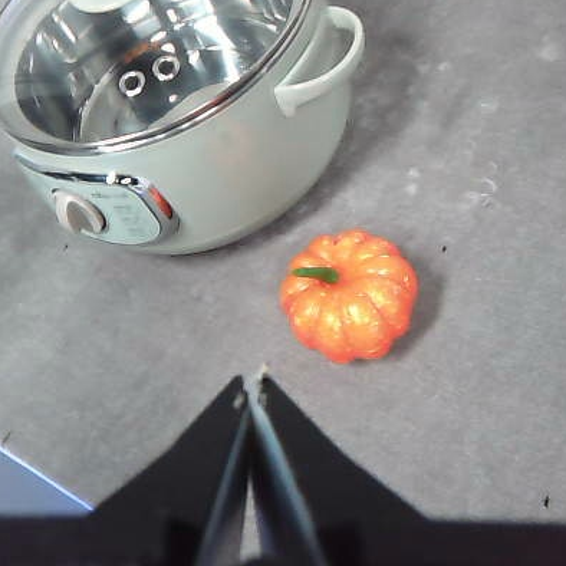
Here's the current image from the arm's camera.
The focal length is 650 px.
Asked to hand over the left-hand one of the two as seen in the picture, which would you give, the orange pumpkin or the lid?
the lid

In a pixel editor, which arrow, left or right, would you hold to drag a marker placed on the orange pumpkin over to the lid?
left

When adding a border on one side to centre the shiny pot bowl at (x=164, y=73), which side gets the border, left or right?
left

